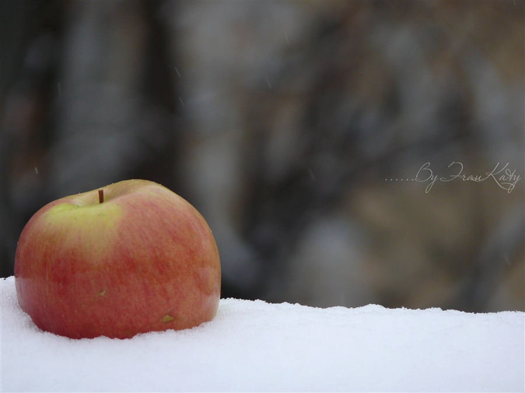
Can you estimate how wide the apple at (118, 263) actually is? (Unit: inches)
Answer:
3.0 inches wide.
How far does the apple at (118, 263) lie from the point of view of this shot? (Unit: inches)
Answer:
11.5 inches or so.
